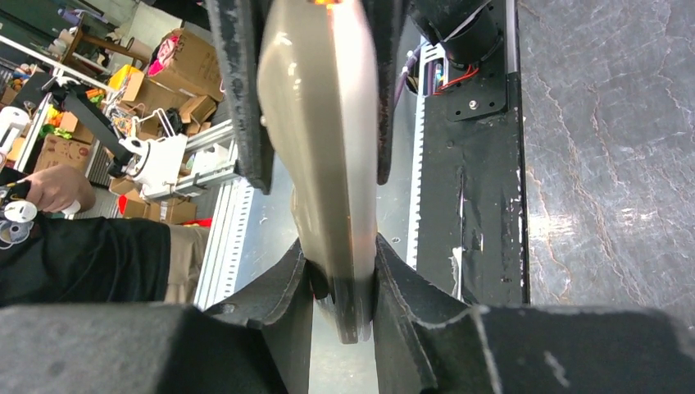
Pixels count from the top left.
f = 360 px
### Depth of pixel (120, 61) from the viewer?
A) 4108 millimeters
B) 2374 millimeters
A) 4108 millimeters

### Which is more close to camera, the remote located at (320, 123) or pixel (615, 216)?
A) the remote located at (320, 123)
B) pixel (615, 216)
A) the remote located at (320, 123)

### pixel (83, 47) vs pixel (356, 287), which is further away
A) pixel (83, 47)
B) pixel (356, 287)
A) pixel (83, 47)

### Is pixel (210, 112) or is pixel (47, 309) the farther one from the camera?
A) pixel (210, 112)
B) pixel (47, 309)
A) pixel (210, 112)

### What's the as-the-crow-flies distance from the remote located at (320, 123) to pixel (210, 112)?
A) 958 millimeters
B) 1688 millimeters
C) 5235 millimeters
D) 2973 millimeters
D) 2973 millimeters

